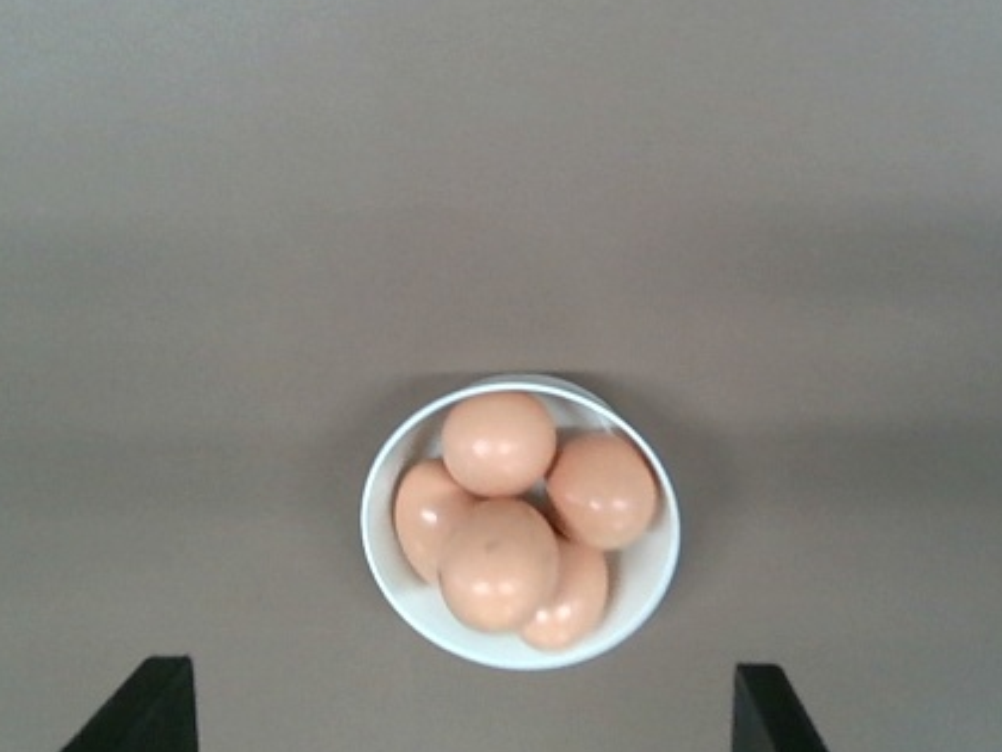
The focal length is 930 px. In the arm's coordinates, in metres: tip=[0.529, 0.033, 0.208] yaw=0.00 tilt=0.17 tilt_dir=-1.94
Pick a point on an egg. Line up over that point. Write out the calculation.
Egg: at (497, 433)
Going straight down, the gripper lands at: (530, 370)
Error right in the picture ≈ -0.010 m
Error up in the picture ≈ -0.016 m
Picture right, in the arm's axes = (cos(yaw), sin(yaw)) = (cos(0.00), sin(0.00)) = (1.000, 0.000)
Picture up, in the arm's axes = (-sin(yaw), cos(yaw)) = (0.000, 1.000)
Move = error right × picture right + error up × picture up = -0.010 × (1.000, 0.000) + (-0.016) × (0.000, 1.000) = (-0.010, -0.016) m
Goal = tip + move = (0.529, 0.033) + (-0.010, -0.016) = (0.519, 0.017) m
Distance to move = √((-0.010)² + (-0.016)²) = 0.019 m
Already lined up (within 0.02 m)? 0.019 < 0.02, so yes
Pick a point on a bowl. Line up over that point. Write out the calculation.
Bowl: at (647, 564)
Going straight down, the gripper lands at: (530, 370)
Error right in the picture ≈ 0.045 m
Error up in the picture ≈ -0.076 m
Picture right, in the arm's axes = (cos(yaw), sin(yaw)) = (cos(0.00), sin(0.00)) = (1.000, 0.000)
Picture up, in the arm's axes = (-sin(yaw), cos(yaw)) = (0.000, 1.000)
Move = error right × picture right + error up × picture up = 0.045 × (1.000, 0.000) + (-0.076) × (0.000, 1.000) = (0.045, -0.076) m
Goal = tip + move = (0.529, 0.033) + (0.045, -0.076) = (0.574, -0.043) m
Distance to move = √(0.045² + (-0.076)²) = 0.088 m
Already lined up (within 0.02 m)? 0.088 ≥ 0.02, so no
